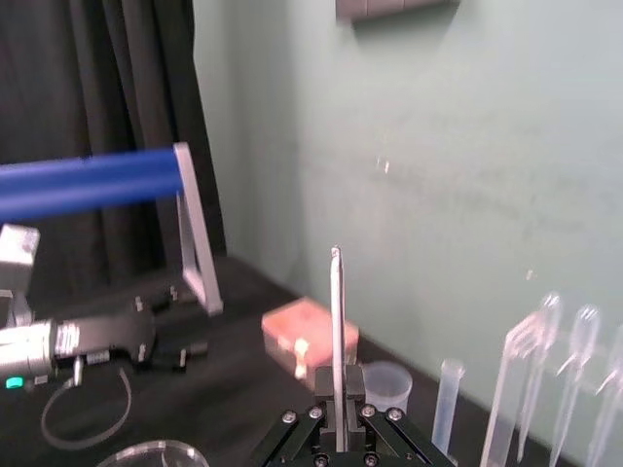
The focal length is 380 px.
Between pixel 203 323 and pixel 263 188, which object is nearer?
pixel 203 323

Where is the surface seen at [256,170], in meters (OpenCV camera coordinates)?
(-0.191, -0.225, 1.249)

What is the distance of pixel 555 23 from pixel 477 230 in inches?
12.92

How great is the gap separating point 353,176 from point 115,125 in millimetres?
637

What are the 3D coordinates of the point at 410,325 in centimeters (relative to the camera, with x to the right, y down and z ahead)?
(22.1, 20.0, 89.1)

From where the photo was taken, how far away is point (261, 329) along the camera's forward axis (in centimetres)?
61.3

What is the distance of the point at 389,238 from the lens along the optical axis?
0.866m

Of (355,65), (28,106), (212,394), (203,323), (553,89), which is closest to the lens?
(212,394)

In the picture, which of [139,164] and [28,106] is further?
[28,106]

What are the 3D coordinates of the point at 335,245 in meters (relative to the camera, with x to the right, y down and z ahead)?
(0.054, 0.016, 1.031)

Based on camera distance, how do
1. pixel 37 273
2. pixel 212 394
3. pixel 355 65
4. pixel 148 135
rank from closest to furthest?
1. pixel 212 394
2. pixel 355 65
3. pixel 148 135
4. pixel 37 273

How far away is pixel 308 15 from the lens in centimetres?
88.2

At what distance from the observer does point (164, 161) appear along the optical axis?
60.2 cm

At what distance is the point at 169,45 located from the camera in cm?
86.7

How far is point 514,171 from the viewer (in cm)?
61.2

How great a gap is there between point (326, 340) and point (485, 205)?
14.89 inches

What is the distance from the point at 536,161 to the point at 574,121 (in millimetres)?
74

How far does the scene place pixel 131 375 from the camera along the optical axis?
1.717ft

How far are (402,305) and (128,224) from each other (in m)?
0.775

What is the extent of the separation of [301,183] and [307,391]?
68.8cm

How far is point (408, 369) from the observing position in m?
0.521

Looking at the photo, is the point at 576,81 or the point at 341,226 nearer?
the point at 576,81

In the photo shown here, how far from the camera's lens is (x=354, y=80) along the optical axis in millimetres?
824
